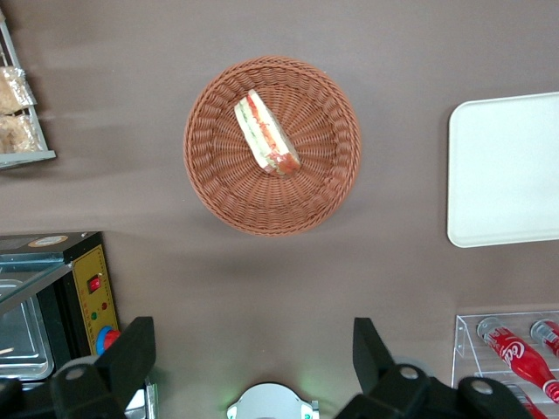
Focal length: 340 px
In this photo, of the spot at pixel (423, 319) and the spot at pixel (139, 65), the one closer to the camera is the spot at pixel (139, 65).
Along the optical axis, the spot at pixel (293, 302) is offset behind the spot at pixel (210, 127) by 102 mm.
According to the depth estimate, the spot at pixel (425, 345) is 703 mm from the camera.
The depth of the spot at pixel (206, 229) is 654 mm.
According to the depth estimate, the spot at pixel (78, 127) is 614 mm from the camera.
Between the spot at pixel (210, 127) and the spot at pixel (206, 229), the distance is 194 mm.
